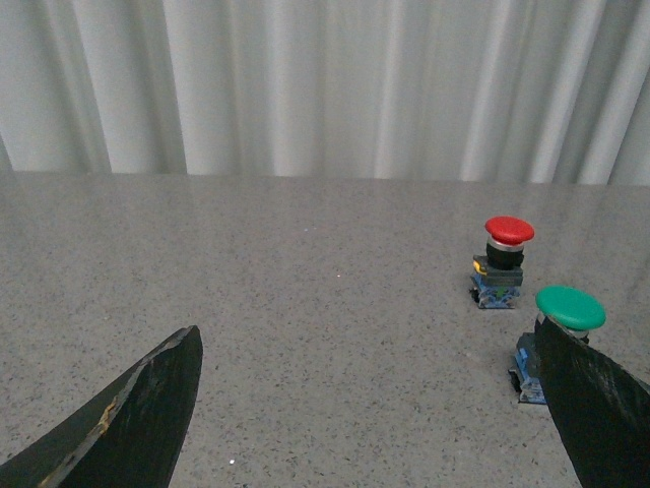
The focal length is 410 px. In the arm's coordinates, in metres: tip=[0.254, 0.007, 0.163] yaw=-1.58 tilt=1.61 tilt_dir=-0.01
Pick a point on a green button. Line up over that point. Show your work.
Green button: pixel (569, 308)
Going straight down, the gripper lands: below the picture
Offset right in the picture ≈ 0.140 m
Offset up in the picture ≈ 0.117 m
Picture right, in the arm's axes = (cos(yaw), sin(yaw)) = (cos(-1.58), sin(-1.58)) = (-0.009, -1.000)
Picture up, in the arm's axes = (-sin(yaw), cos(yaw)) = (1.000, -0.009)
Move = offset right · picture right + offset up · picture up = 0.140 · (-0.009, -1.000) + 0.117 · (1.000, -0.009) = (0.116, -0.141) m
Goal = tip + move = (0.254, 0.007) + (0.116, -0.141) = (0.370, -0.134) m
Distance to move = √(0.116² + (-0.141)²) = 0.183 m
Lined up to begin with (within 0.02 m)? 0.183 ≥ 0.02, so no
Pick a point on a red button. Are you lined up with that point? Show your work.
Red button: pixel (508, 230)
Going straight down, the gripper lands: below the picture
Offset right in the picture ≈ 0.141 m
Offset up in the picture ≈ 0.215 m
Picture right, in the arm's axes = (cos(yaw), sin(yaw)) = (cos(-1.58), sin(-1.58)) = (-0.009, -1.000)
Picture up, in the arm's axes = (-sin(yaw), cos(yaw)) = (1.000, -0.009)
Move = offset right · picture right + offset up · picture up = 0.141 · (-0.009, -1.000) + 0.215 · (1.000, -0.009) = (0.214, -0.143) m
Goal = tip + move = (0.254, 0.007) + (0.214, -0.143) = (0.468, -0.136) m
Distance to move = √(0.214² + (-0.143)²) = 0.257 m
Lined up (within 0.02 m)? 0.257 ≥ 0.02, so no
